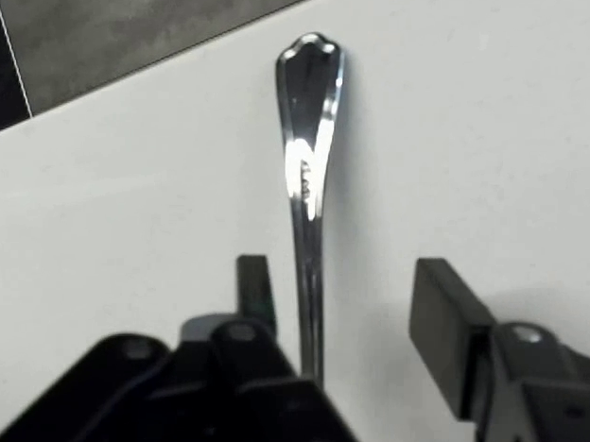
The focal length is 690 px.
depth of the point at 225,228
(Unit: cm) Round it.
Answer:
22 cm.
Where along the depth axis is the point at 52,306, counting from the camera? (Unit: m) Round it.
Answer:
0.24 m.
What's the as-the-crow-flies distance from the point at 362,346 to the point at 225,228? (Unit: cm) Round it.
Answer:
6 cm.
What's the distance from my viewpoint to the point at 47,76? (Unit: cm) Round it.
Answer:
127 cm.
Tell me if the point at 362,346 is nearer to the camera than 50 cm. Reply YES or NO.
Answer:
YES.
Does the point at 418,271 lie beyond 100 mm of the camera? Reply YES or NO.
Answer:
YES.
